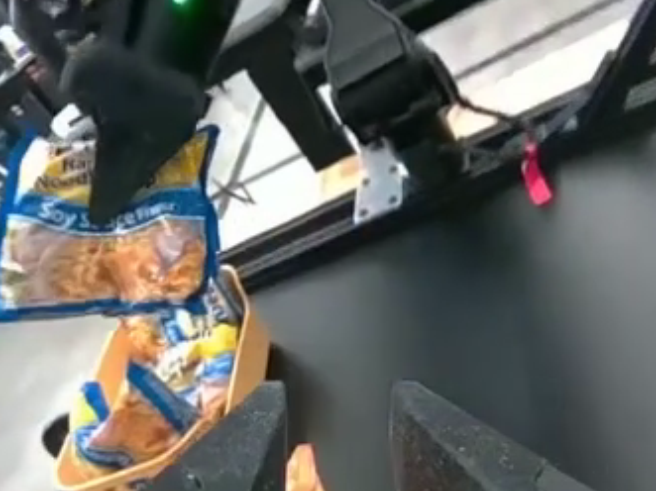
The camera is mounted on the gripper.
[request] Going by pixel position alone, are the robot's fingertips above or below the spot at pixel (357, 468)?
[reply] In the picture, the robot's fingertips are above the spot at pixel (357, 468).
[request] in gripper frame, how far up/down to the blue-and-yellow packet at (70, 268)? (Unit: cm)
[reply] Shift 3.5 cm down.
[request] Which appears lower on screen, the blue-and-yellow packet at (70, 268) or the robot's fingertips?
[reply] In the photo, the robot's fingertips appear lower than the blue-and-yellow packet at (70, 268).
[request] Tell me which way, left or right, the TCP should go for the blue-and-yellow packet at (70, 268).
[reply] I'd say left.
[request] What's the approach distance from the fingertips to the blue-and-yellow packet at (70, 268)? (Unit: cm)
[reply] I'd say 19.4 cm.
